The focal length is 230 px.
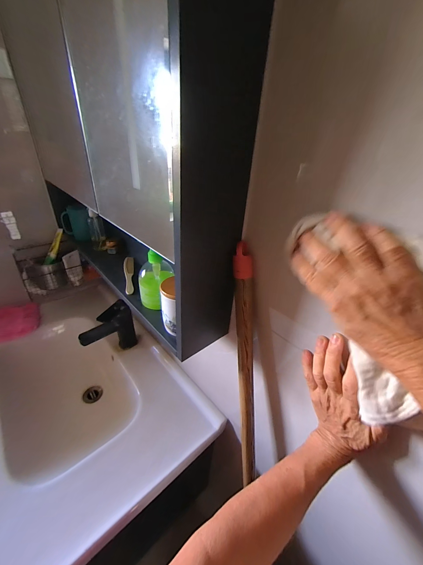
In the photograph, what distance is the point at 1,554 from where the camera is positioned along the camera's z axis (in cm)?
37.9

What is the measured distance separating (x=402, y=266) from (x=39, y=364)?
0.897 metres

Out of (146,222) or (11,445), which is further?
(11,445)

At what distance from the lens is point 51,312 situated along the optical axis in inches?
33.05

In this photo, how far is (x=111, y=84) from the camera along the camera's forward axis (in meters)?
0.284

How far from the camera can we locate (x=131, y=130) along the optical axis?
0.948ft

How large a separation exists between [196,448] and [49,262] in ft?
2.351

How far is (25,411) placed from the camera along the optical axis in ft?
2.154

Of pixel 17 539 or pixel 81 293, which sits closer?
pixel 17 539

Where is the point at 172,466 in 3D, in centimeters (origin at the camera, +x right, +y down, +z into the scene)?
(-8.2, 38.8, 49.3)

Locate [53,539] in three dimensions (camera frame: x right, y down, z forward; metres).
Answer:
(-0.271, 0.439, 0.399)

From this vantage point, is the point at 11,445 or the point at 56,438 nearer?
the point at 11,445

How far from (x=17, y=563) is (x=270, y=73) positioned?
78.3cm

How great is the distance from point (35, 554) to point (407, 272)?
0.671m

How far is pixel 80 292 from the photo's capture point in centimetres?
95.4

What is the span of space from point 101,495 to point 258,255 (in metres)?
0.542

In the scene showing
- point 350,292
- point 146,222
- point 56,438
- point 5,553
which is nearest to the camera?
point 350,292

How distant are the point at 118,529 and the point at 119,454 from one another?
119mm

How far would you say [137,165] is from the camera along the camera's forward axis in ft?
1.005

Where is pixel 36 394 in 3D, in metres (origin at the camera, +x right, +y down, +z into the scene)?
(-0.512, 0.328, 0.684)

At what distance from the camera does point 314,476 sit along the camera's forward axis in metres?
0.281

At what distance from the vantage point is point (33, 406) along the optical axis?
0.669 metres

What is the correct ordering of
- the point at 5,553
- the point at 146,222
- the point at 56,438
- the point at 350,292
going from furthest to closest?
the point at 56,438
the point at 5,553
the point at 146,222
the point at 350,292
